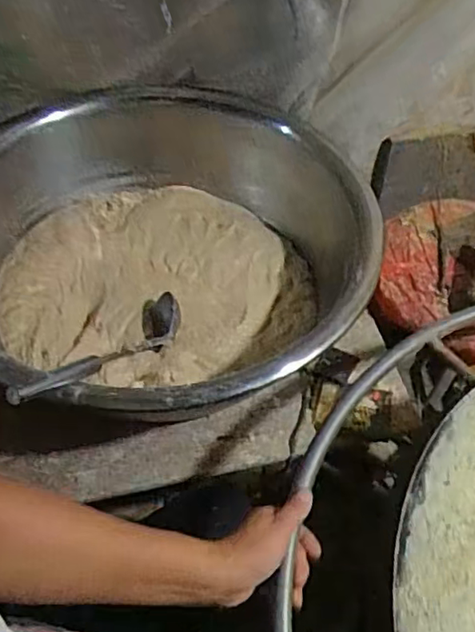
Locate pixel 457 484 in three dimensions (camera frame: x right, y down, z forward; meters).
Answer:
(0.207, 0.159, 0.547)

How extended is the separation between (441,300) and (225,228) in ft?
1.20

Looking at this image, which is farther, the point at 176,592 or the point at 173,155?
the point at 173,155

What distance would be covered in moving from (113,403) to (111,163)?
1.832 ft

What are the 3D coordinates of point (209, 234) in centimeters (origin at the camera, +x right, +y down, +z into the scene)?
(-4.4, -13.1, 101.0)

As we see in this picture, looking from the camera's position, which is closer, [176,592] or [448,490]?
[176,592]

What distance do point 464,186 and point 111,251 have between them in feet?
2.41

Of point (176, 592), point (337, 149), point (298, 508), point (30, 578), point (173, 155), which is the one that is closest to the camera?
point (30, 578)

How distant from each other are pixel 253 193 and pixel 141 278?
259mm

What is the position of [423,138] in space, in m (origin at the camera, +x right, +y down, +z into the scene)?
(0.344, -0.325, 1.135)

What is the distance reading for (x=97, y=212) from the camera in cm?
103.8

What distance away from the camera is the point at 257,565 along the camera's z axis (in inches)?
18.95

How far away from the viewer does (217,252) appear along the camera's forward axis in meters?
0.99

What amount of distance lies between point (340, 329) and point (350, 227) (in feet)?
1.04

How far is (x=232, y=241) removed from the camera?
1.01 m

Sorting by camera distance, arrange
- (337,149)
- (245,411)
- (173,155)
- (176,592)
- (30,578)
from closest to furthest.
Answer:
(30,578), (176,592), (245,411), (337,149), (173,155)

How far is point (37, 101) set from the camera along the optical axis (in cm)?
100.1

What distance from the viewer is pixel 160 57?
1.00 metres

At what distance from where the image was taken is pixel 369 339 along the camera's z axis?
96.1 cm

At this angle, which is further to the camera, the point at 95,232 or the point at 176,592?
the point at 95,232

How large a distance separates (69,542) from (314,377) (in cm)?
50.4

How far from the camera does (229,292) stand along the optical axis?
93.4cm

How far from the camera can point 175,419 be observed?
0.82 metres
